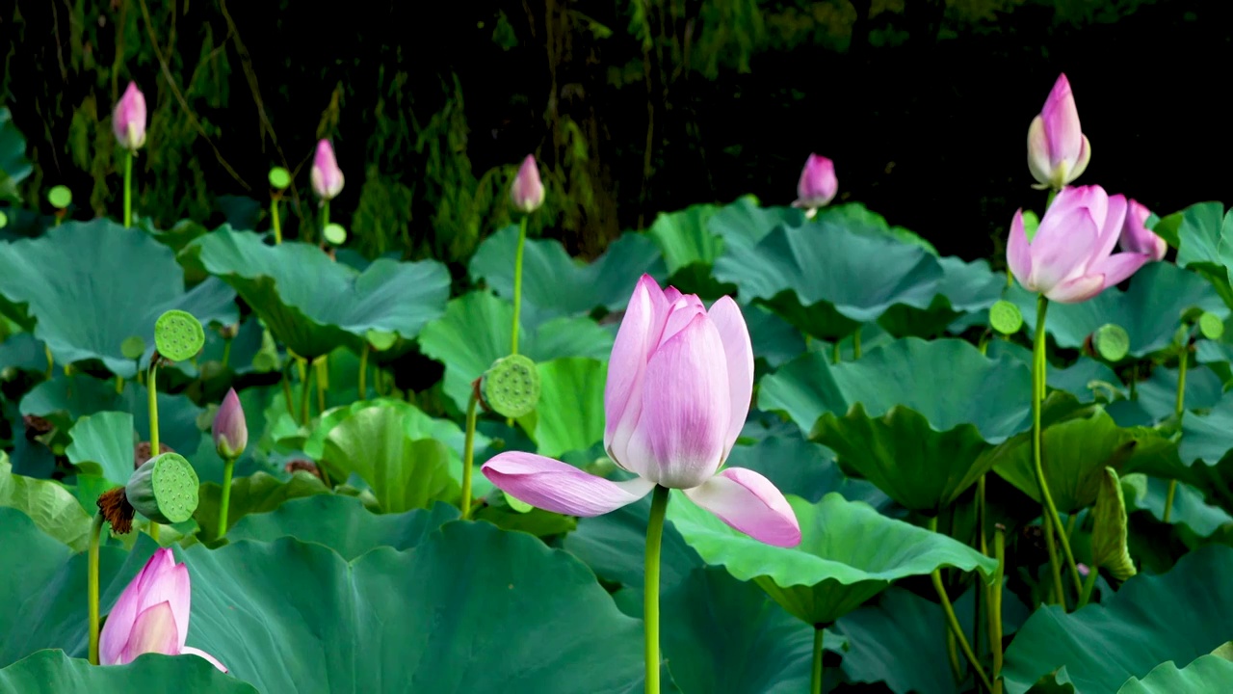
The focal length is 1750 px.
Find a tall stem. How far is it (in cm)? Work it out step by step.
Pixel: (1037, 435)
Endpoints: (1037, 299), (1064, 600)
Apparent size = √((1064 - 1037)² + (600 - 299)²) = 302 px
Real size ≈ 40.6 cm
Distance = focal length · real size / apparent size = 1750 · 40.6 / 302 = 235.3 cm
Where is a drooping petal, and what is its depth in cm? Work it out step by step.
Pixel: (560, 484)
Endpoints: (480, 468), (645, 495)
Apparent size = √((645 - 480)² + (495 - 468)²) = 167 px
Real size ≈ 13.3 cm
Distance = focal length · real size / apparent size = 1750 · 13.3 / 167 = 139.4 cm
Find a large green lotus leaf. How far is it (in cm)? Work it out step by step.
Pixel: (413, 618)
Endpoints: (195, 606), (639, 628)
Apparent size = √((639 - 195)² + (628 - 606)²) = 445 px
Real size ≈ 44.1 cm
Distance = focal length · real size / apparent size = 1750 · 44.1 / 445 = 173.4 cm
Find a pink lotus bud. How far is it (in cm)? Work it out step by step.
Pixel: (1073, 246)
Endpoints: (1013, 275), (1125, 223)
Apparent size = √((1125 - 1013)² + (275 - 223)²) = 123 px
Real size ≈ 16.1 cm
Distance = focal length · real size / apparent size = 1750 · 16.1 / 123 = 229.1 cm
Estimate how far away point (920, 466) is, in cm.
241.0
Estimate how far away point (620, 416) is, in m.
1.41
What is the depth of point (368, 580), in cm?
176.5
